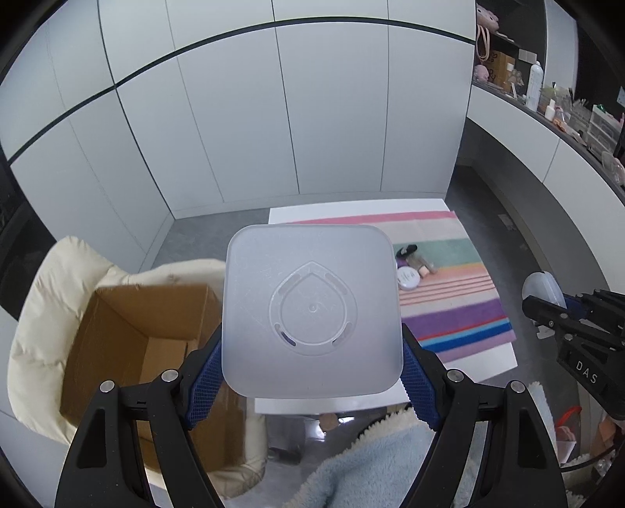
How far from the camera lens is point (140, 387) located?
0.07 m

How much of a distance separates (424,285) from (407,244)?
0.12 metres

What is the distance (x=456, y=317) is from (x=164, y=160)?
5.047ft

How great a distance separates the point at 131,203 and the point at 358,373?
1.45 m

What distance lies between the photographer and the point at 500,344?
1.252 feet

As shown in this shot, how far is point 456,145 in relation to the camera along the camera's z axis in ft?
3.37

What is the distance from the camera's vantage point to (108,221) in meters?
0.87

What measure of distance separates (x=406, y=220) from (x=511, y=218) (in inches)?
52.14

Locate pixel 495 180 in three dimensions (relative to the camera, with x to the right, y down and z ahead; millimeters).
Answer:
(1428, -650, 1374)

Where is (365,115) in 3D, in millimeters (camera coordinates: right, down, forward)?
(258, -709, 969)

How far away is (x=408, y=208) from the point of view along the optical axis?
2.160ft

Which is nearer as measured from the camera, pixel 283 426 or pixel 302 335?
pixel 302 335

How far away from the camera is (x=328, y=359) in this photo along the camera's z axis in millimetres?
96

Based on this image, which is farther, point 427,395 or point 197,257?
point 197,257

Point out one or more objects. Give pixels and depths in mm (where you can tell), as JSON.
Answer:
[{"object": "lid", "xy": [543, 287]}, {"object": "cream padded chair", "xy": [59, 293]}, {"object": "open cardboard box", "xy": [137, 332], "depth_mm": 465}, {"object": "frosted white square container", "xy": [313, 313], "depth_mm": 102}, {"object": "cluttered shelf", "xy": [547, 102]}]

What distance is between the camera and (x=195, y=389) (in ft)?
0.23

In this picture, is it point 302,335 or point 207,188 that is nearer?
point 302,335

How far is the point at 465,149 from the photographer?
1551 millimetres
